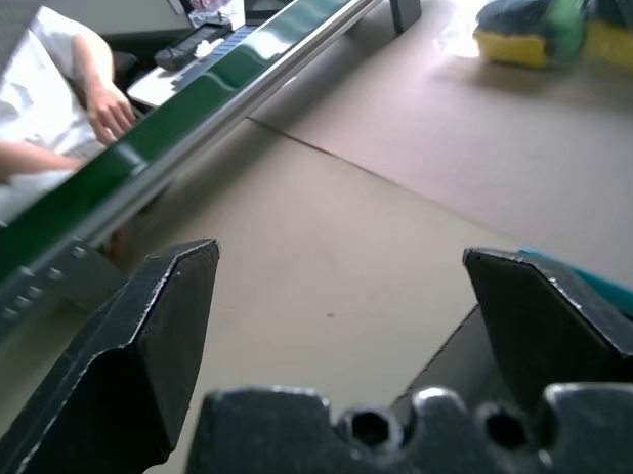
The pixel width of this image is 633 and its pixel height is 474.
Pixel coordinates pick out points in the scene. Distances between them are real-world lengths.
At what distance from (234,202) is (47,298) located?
165 mm

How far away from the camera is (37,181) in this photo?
685 millimetres

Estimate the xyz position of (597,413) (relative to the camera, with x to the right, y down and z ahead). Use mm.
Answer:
(36, 23, 52)

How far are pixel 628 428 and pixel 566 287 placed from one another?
2.7 centimetres

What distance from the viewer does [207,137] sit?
33.3 centimetres

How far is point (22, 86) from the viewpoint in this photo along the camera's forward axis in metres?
0.778

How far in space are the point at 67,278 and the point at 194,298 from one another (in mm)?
259

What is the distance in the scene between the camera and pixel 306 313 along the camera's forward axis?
0.887 feet

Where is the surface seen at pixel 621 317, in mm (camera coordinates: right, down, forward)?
(49, 13, 66)

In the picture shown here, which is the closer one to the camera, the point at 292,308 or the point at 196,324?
the point at 196,324

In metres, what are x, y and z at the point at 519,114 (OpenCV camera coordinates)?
(0.164, -0.099, 0.326)

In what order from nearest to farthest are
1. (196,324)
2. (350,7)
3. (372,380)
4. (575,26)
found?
1. (196,324)
2. (372,380)
3. (575,26)
4. (350,7)

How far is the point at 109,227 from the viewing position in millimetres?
297

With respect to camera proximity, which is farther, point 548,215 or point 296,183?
point 296,183

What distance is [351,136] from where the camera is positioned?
1.247 feet

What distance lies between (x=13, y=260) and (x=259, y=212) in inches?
7.25

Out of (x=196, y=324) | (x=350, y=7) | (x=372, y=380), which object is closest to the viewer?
(x=196, y=324)

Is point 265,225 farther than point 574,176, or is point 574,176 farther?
point 265,225

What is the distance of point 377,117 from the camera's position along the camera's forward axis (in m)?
0.387

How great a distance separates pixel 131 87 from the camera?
0.863 metres

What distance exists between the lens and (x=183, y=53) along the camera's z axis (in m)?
0.845

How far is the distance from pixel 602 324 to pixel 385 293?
0.649 feet

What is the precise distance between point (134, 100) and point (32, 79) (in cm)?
19.5
